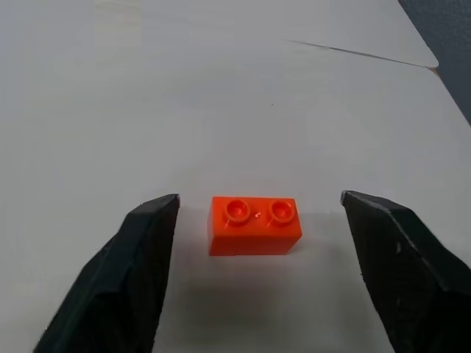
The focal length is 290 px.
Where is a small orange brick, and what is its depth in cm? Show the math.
Pixel: (255, 233)
Edge pixels: (210, 226), (300, 226)
Span in the image = 300 - 210 = 90 px
Real span ≈ 3.4 cm
Depth = focal length × real span / span in the image = 290 × 3.4 / 90 = 11.0 cm
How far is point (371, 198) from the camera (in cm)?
8.6
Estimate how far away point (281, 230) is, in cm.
10.8
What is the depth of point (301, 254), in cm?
12.0
